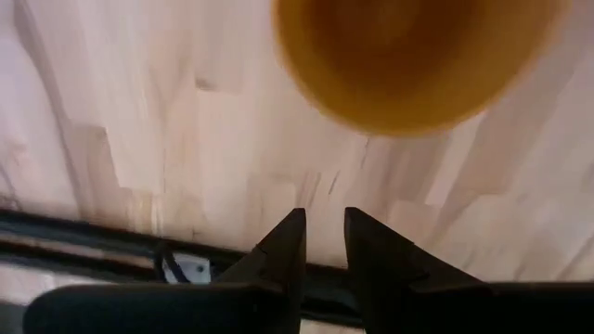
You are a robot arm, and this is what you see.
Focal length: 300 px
Query: How far is it from the fingertips to the yellow-orange cup (cm)? Roughly is fine. Spell it out.
Result: fifteen centimetres
